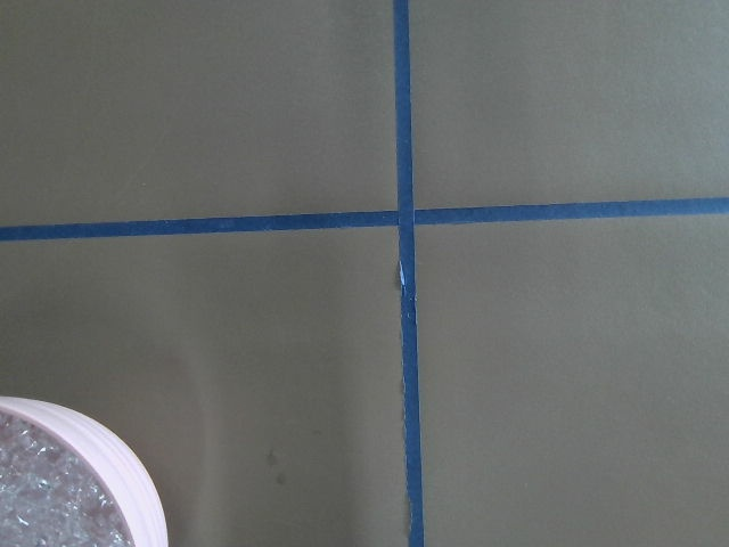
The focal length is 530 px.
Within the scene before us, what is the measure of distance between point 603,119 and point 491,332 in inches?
6.16

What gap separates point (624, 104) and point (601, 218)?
76 mm

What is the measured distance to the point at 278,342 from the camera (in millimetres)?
351

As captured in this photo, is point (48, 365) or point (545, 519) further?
point (48, 365)

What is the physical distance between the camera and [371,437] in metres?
0.345

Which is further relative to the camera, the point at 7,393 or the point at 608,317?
the point at 7,393

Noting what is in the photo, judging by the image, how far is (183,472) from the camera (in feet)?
1.155

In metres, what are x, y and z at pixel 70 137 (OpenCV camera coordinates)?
(-0.205, -0.093, 0.365)

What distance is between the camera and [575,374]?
1.111 feet

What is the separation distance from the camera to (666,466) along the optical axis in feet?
1.094

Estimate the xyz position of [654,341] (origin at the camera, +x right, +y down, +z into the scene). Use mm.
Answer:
(184, 44, 336)

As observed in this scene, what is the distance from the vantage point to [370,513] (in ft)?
1.128

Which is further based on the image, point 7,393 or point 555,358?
point 7,393

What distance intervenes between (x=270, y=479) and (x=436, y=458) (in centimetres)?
11.0

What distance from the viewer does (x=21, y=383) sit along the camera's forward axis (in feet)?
1.185

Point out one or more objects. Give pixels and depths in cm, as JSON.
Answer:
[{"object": "bowl", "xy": [127, 479], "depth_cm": 27.5}]

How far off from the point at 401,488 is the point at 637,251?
0.216m

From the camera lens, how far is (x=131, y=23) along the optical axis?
1.195ft
